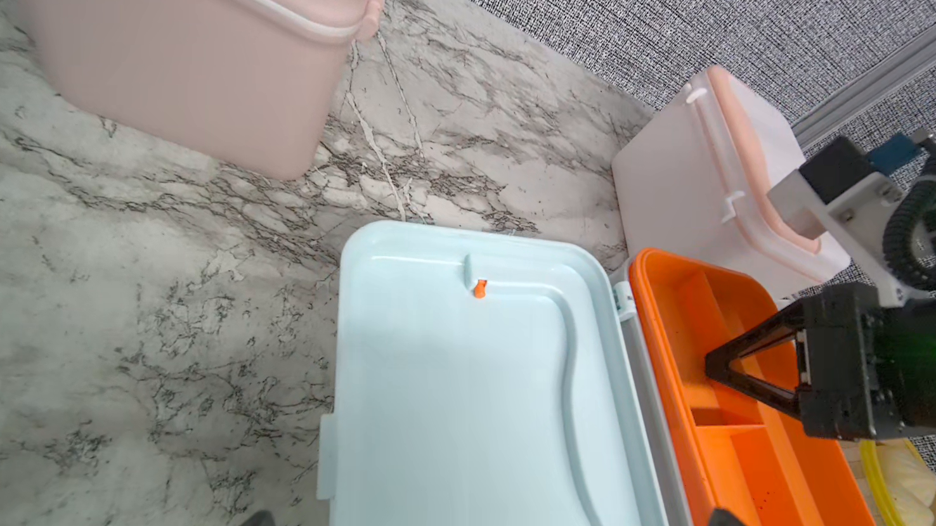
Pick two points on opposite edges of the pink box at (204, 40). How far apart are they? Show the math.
Physical span ≈ 16.6 cm
Opposite edges: (35, 40), (353, 40)
Span in the image = 353 - 35 = 318 px
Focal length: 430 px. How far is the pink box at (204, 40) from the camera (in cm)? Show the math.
Distance from the camera = focal length * physical span / span in the image = 430 * 16.6 / 318 = 22.4 cm
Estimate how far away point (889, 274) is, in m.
0.20
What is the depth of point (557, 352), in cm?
23.8
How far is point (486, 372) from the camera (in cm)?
21.7
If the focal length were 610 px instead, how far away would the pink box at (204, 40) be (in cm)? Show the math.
Distance from the camera = focal length * physical span / span in the image = 610 * 16.6 / 318 = 31.8 cm
